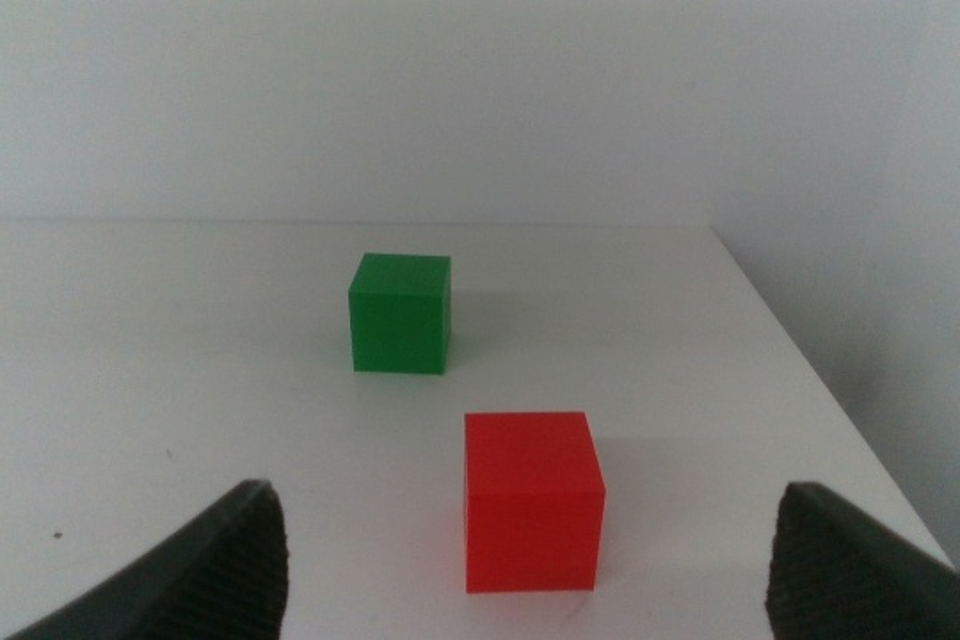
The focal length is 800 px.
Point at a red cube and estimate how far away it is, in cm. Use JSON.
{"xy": [532, 502], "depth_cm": 28.6}
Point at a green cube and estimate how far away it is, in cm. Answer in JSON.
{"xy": [400, 312], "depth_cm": 42.8}
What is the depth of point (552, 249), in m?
0.606
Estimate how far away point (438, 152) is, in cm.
60.9
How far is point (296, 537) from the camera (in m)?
0.332
